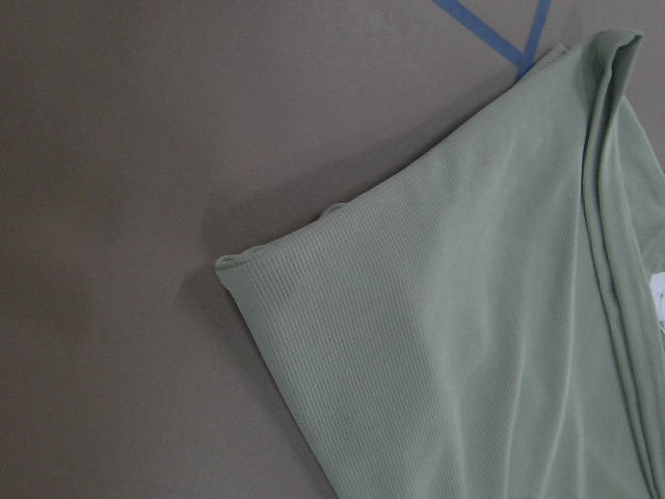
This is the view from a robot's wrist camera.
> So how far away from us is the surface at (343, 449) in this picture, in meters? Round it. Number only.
0.26
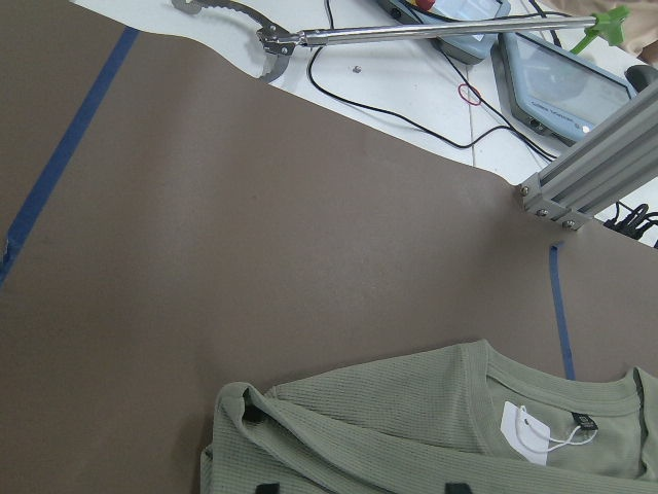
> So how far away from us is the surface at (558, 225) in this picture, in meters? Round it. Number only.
0.46
